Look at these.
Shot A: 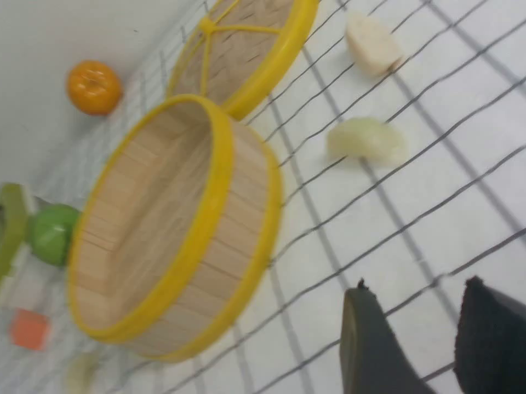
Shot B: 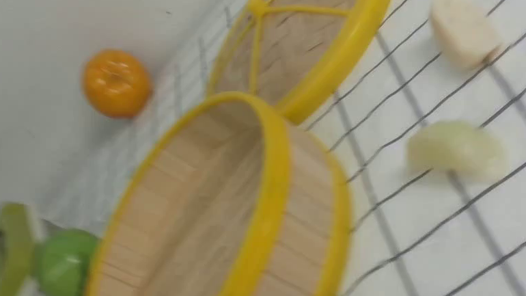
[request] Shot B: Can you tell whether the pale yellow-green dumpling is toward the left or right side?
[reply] Right
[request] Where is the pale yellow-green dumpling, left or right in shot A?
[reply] Right
